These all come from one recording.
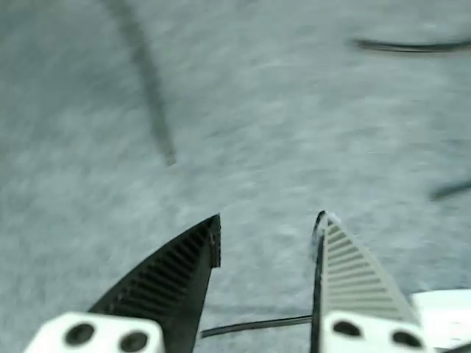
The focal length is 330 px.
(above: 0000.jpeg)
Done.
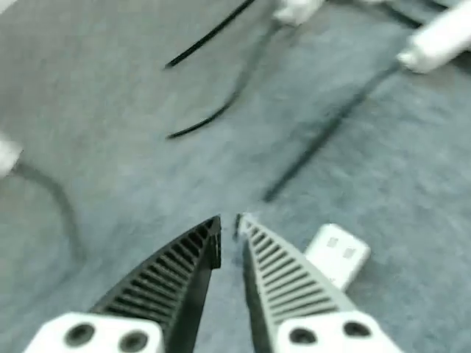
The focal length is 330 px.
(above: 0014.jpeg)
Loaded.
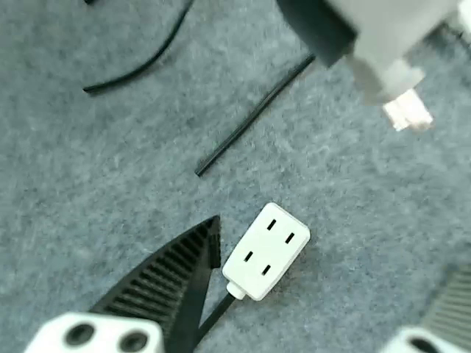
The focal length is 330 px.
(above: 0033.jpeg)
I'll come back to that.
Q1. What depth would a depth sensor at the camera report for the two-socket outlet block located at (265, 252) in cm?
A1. 17.6cm

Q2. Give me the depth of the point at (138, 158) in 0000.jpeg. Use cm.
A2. 19.0cm

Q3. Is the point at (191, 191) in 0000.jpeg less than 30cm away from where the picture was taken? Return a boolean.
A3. true

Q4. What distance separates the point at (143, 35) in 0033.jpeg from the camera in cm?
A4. 22.0cm

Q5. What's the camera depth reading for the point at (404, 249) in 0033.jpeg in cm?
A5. 18.7cm

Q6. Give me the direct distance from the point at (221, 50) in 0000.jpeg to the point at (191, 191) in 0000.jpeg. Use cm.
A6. 7.9cm

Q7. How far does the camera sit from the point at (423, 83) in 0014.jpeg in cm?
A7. 22.5cm

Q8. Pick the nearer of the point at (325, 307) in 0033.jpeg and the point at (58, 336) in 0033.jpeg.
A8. the point at (58, 336) in 0033.jpeg

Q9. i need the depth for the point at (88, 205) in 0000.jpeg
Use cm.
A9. 20.2cm

